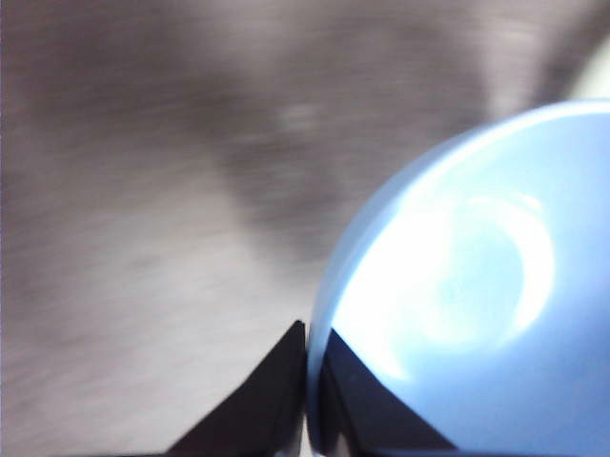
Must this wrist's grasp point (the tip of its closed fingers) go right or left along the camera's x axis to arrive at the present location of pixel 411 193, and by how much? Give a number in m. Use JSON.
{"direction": "right", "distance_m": 0.021}

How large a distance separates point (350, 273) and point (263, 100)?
0.116m

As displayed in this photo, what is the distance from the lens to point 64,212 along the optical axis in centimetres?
16.7

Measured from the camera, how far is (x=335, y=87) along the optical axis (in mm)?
194

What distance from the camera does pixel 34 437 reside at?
17.6cm

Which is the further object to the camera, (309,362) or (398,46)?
(398,46)

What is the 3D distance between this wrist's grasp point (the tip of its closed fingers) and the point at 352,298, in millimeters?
25

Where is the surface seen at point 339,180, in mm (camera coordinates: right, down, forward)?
(13, -23, 202)

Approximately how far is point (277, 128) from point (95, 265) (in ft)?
0.307

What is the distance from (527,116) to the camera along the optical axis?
0.099 meters

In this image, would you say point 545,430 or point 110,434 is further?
point 110,434

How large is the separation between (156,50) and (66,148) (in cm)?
5.0

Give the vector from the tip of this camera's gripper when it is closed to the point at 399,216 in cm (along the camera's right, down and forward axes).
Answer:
(2.9, -3.4, 2.5)

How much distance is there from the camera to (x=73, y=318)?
6.85 inches

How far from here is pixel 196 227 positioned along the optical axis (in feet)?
0.603

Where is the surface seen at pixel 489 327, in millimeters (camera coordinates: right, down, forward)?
(67, 37, 165)

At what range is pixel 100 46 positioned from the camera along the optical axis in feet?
0.530

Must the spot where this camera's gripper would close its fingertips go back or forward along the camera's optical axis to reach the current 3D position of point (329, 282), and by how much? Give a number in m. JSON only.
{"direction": "back", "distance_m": 0.022}

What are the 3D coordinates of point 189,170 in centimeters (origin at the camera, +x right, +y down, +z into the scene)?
(-5.1, -2.4, 17.9)

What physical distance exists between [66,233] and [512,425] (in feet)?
0.587

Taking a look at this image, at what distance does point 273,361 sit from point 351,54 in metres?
0.148

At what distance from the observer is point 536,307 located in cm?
16.4

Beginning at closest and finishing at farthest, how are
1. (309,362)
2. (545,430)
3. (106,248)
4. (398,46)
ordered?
(309,362) → (545,430) → (106,248) → (398,46)

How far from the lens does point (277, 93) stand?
186 mm

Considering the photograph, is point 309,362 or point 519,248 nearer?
point 309,362

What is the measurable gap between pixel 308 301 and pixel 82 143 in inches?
4.57

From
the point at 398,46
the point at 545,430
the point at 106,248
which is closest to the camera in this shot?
the point at 545,430
